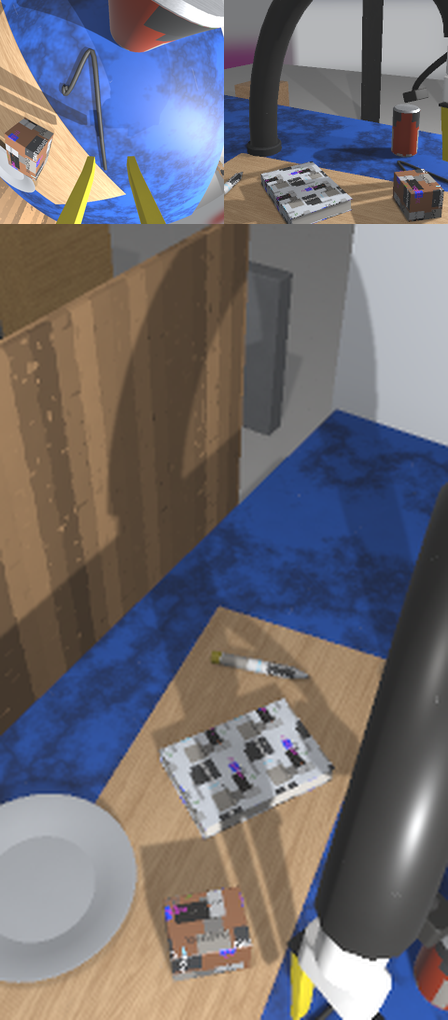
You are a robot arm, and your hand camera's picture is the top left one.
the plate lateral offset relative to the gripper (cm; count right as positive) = -33
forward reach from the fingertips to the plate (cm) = 6
